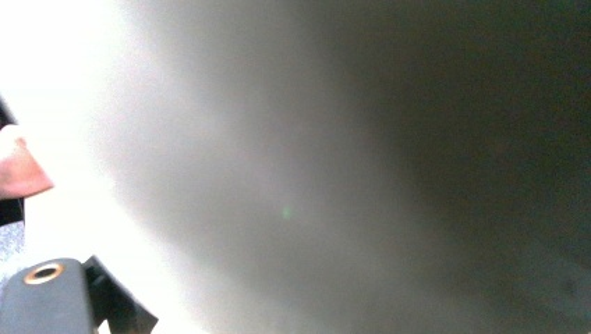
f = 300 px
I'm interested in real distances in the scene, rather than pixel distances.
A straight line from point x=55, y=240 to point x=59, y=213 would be 4.9 centimetres long.
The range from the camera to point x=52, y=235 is 32.7 centimetres.
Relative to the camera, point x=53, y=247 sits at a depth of 31.3 centimetres.
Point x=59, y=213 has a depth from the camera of 35.8 centimetres.
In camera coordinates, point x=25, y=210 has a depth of 36.5 centimetres.
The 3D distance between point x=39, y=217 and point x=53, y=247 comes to 6.8 centimetres.
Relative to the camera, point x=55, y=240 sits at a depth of 32.2 centimetres.
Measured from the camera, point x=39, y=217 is 35.3 centimetres away.
